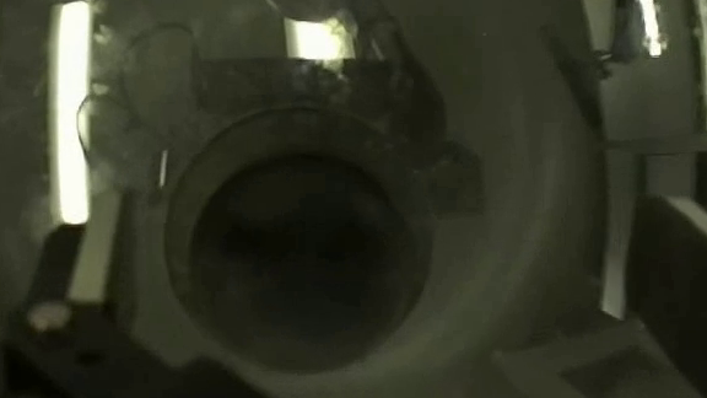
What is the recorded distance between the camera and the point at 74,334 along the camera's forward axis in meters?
0.109

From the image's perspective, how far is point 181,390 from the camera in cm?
9.4

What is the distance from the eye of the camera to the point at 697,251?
150 mm

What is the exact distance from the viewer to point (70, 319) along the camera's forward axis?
0.110 m
